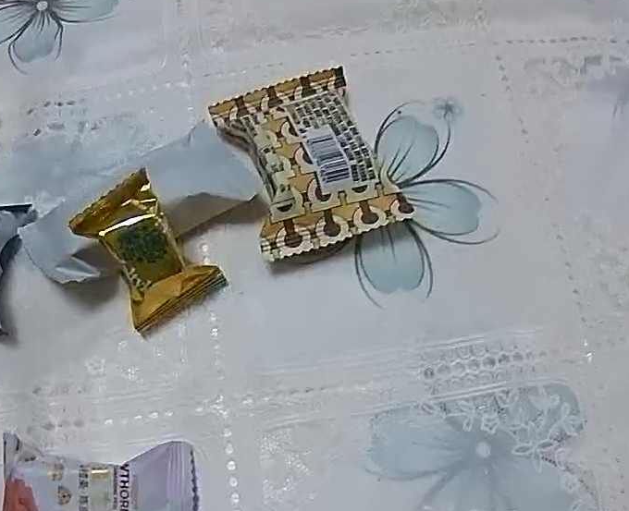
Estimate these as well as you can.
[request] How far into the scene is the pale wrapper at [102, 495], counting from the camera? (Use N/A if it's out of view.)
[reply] About 0.190 metres
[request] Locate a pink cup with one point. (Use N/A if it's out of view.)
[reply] N/A
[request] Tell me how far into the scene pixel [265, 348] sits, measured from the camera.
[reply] About 0.225 metres
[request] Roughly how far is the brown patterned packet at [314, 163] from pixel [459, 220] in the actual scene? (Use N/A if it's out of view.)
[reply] About 0.056 metres
